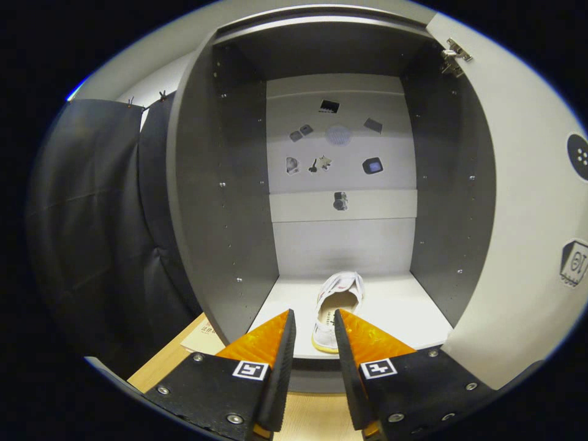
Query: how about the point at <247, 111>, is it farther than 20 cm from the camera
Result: yes
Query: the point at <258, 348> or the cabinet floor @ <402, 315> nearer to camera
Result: point at <258, 348>
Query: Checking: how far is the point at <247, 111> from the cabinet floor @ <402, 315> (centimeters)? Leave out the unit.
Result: 50.8
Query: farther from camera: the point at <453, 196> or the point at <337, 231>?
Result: point at <337, 231>
